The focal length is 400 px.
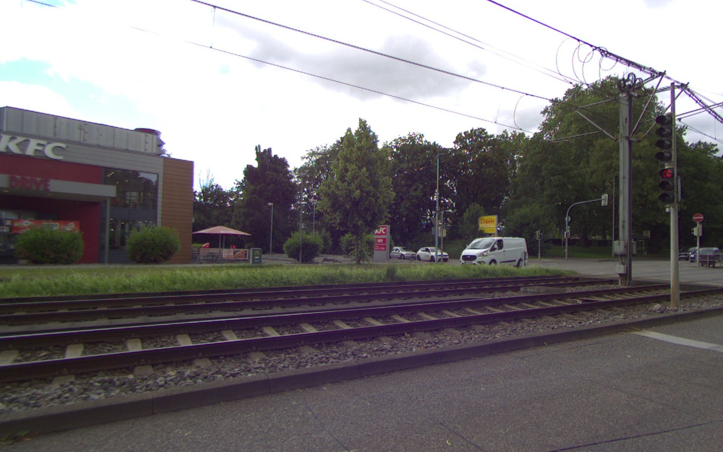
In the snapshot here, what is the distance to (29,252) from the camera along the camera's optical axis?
20152 millimetres

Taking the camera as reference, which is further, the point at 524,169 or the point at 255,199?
the point at 524,169

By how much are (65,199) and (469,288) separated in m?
27.5

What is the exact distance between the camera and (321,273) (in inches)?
504

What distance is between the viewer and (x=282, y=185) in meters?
51.7

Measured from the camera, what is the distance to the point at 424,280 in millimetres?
14330

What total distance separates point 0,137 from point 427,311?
29432 millimetres

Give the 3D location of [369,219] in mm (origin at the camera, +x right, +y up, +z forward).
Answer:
(526, 409, 27048)

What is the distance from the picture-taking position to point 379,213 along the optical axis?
27108 mm

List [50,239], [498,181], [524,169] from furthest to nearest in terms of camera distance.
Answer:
[498,181] > [524,169] > [50,239]

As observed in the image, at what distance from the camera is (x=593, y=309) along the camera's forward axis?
8.78 meters

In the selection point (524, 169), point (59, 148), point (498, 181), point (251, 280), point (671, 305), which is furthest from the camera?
point (498, 181)

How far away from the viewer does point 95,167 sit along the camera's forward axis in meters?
28.2

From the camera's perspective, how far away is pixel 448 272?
602 inches

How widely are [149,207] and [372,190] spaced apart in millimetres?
17364

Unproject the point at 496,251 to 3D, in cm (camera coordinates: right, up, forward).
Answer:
(797, -146, 2383)

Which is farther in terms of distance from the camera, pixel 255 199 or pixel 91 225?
pixel 255 199

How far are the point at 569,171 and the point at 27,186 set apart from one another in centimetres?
5219

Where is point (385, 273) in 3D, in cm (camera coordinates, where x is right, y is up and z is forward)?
(85, -157, 1402)

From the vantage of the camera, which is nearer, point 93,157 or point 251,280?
point 251,280

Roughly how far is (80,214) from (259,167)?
2616 cm

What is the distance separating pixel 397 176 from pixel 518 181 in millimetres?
16370

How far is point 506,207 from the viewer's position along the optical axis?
55.3m
